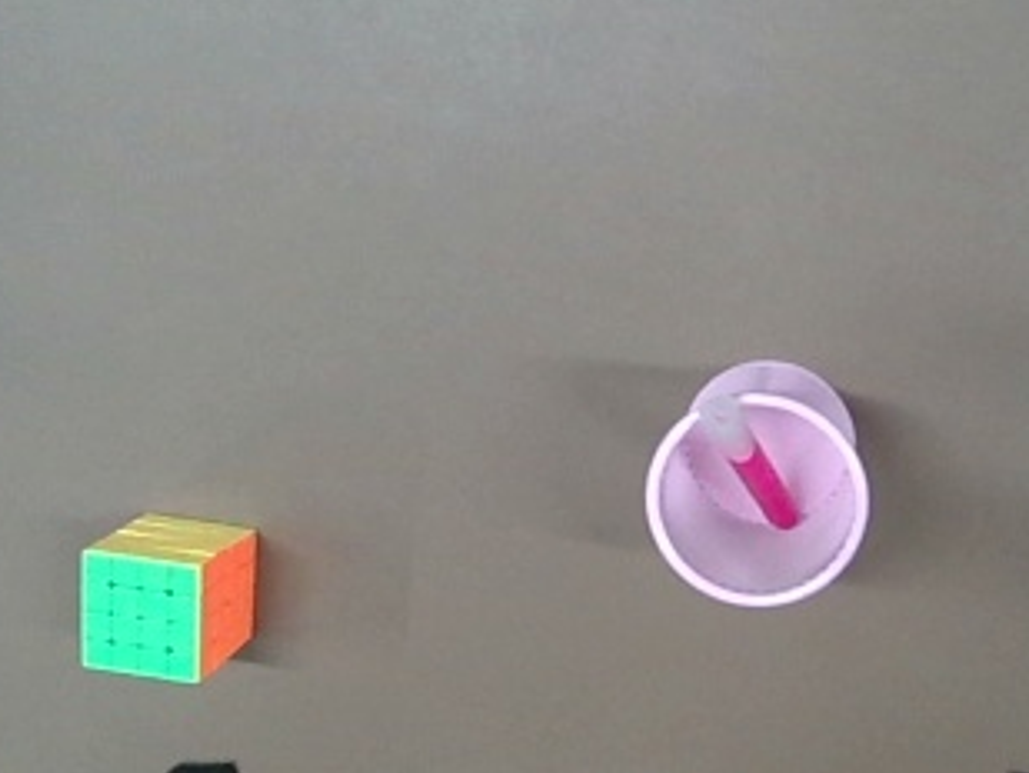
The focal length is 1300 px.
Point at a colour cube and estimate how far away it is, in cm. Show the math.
Location: (168, 584)
Edges: (80, 592), (252, 604)
Size in the image = sqrt((252 - 80)**2 + (604 - 592)**2) = 172 px
Actual size ~ 8.0 cm
Depth = focal length * actual size / size in the image = 1300 * 8.0 / 172 = 60.5 cm
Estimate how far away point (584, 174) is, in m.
0.609
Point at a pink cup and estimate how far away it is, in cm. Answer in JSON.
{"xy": [714, 534], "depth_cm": 59.1}
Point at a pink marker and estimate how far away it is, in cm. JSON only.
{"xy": [720, 414], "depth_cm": 52.0}
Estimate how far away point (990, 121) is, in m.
0.586
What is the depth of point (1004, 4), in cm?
57.6
